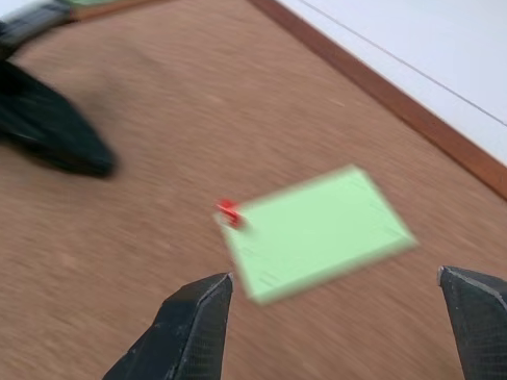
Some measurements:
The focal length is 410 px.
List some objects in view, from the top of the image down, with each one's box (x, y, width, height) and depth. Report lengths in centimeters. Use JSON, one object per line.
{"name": "green paper note", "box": [218, 167, 198, 137], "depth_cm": 18.3}
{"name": "red push pin", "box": [218, 200, 25, 28], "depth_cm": 18.9}

